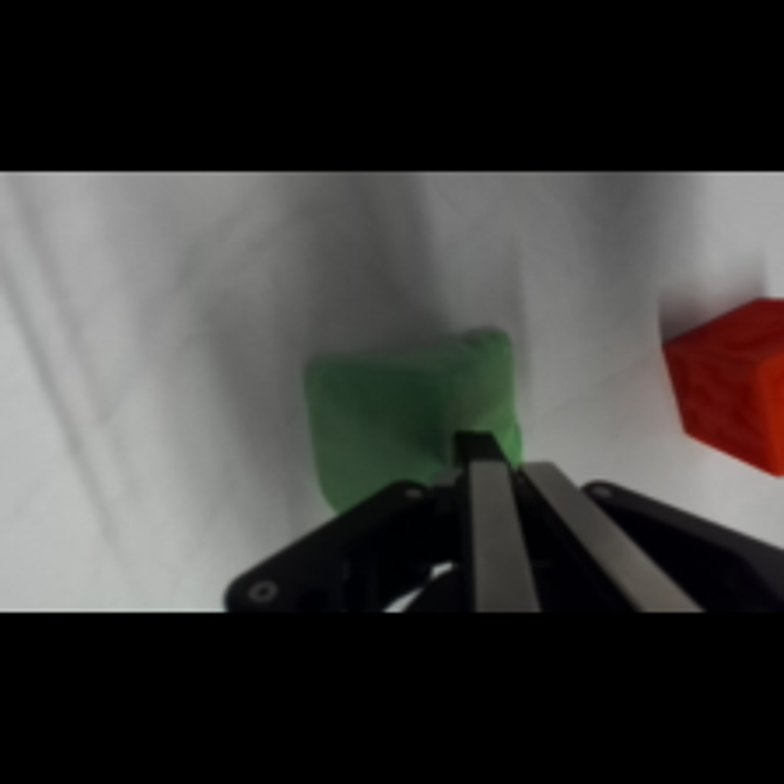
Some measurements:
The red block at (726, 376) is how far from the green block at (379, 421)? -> 153 millimetres
